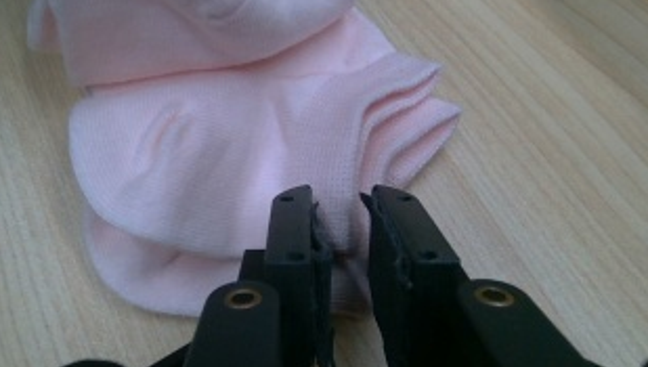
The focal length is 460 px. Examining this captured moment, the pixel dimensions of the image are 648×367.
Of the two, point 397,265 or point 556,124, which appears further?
point 556,124

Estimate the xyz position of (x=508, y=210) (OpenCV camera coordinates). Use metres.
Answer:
(0.050, 0.008, 0.127)

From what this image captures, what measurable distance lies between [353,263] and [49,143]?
0.290 feet

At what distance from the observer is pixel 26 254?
107 millimetres

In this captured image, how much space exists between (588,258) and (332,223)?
0.076 meters

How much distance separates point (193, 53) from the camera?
104mm

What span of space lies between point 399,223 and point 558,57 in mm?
110

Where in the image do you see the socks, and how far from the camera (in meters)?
(206, 152), 0.093 meters

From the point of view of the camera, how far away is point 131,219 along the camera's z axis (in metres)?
0.087

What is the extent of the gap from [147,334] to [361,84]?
7.6 cm

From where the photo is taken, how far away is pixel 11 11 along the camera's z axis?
13.7 cm

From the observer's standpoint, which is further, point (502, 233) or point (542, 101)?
point (542, 101)

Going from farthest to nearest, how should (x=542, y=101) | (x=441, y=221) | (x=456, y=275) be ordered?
(x=542, y=101), (x=441, y=221), (x=456, y=275)

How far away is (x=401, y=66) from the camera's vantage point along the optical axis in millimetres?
115

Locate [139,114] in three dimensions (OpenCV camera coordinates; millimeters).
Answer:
(-41, -15, 99)

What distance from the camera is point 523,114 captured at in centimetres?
14.2

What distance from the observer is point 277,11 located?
10.2 cm

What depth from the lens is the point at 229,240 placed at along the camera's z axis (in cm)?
9.2
